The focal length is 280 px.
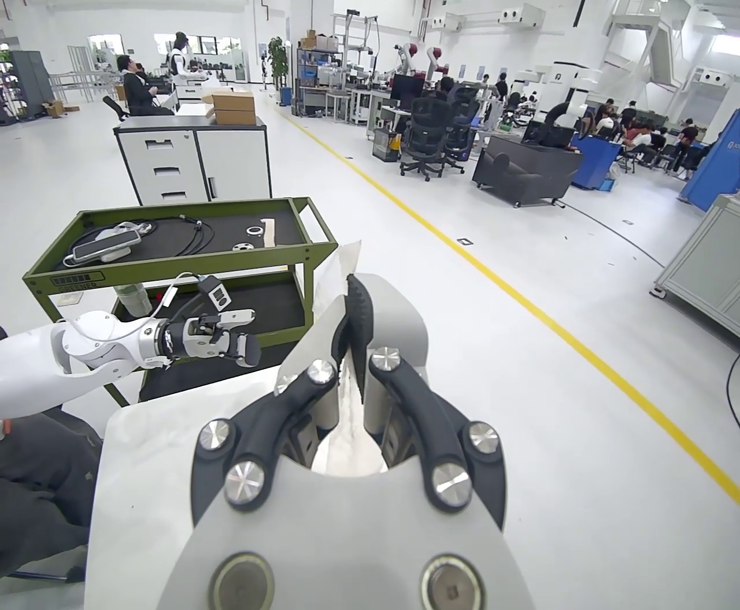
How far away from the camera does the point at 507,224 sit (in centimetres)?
270.2

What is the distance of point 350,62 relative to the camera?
5.25 m

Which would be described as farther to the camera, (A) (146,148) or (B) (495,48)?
(B) (495,48)

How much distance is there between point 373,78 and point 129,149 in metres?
5.30

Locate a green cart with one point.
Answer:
[174,254]

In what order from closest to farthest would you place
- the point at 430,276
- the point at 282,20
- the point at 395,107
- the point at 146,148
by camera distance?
the point at 146,148 → the point at 430,276 → the point at 395,107 → the point at 282,20

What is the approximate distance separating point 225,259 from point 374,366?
0.68 meters

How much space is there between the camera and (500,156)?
313.4 centimetres

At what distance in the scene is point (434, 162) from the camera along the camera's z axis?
3646mm

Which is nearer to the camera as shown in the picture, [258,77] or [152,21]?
[152,21]

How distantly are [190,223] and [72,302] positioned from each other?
1207mm

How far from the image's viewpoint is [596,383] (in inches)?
52.59

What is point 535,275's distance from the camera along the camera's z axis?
6.741ft

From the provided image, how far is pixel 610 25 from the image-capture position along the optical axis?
4.00 meters

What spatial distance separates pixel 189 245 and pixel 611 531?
1.72 meters

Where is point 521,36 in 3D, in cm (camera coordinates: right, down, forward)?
(311.2, -480.2, 472.3)

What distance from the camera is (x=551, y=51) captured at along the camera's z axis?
4.63m

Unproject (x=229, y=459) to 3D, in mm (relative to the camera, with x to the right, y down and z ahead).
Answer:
(-31, 41, 65)
